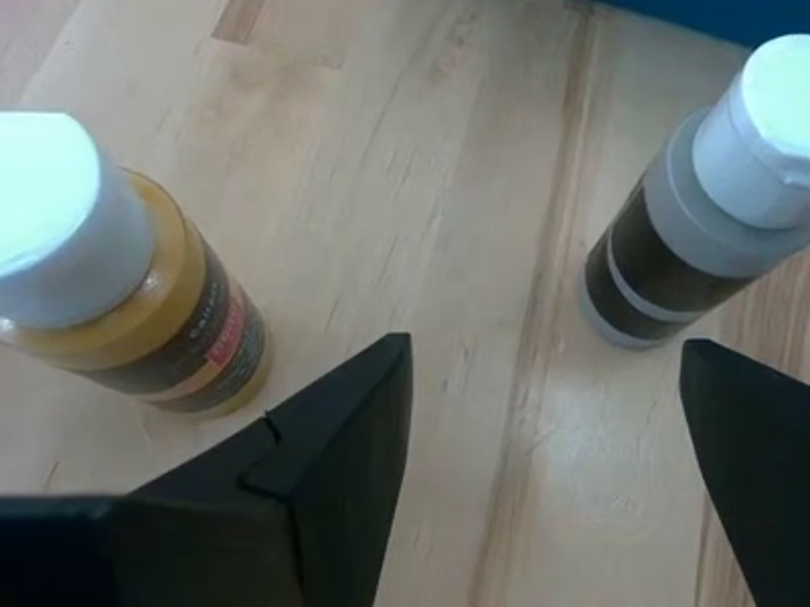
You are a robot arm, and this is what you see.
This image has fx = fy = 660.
Query: To get the dark bottle seen at (738,189) out of the picture by the shortest sideways route, do I slide it left or right?
Result: Right.
Query: Switching this landscape shot to portrait by rotating it 90 degrees to the left, is the yellow-brown bottle seen at (65,276) above or below the dark bottle seen at (738,189)?
Result: Below.
Query: Going by the picture, should the yellow-brown bottle seen at (65,276) be shifted left or right to make it more off-centre?
Result: Left.
